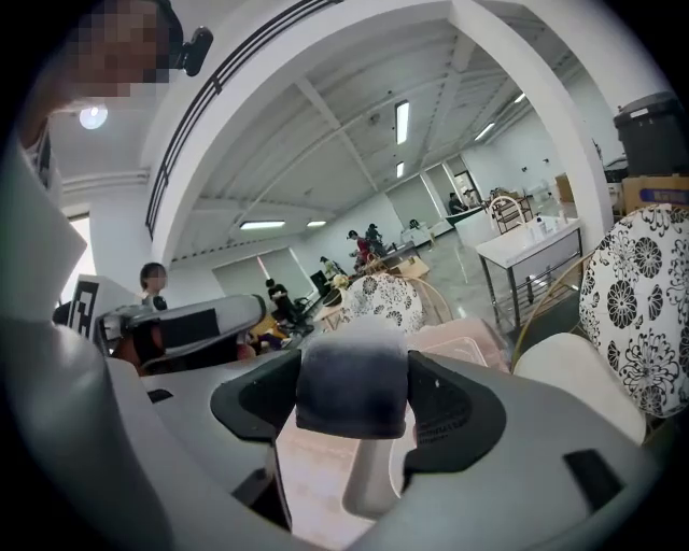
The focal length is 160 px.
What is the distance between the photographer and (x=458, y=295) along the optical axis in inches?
78.24

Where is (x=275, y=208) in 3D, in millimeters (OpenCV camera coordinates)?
(-1549, -1358, 3022)

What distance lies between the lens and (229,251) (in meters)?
3.640

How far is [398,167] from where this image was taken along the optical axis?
3689 mm

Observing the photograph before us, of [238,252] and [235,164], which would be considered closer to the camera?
[235,164]

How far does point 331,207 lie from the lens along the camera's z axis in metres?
5.000

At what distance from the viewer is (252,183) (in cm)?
202.8

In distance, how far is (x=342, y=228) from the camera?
5555mm

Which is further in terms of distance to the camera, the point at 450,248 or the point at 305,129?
the point at 450,248

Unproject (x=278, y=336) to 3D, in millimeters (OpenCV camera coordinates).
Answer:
(-1514, 1300, 3116)

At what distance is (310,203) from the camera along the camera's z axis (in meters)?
4.011

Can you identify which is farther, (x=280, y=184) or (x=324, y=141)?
(x=280, y=184)

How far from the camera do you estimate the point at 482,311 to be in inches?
57.36

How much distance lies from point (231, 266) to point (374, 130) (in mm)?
4339

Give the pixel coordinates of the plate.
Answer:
(404, 452)

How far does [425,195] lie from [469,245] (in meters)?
2.824

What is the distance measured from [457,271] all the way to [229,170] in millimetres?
3739

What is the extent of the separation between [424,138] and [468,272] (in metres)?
3.413
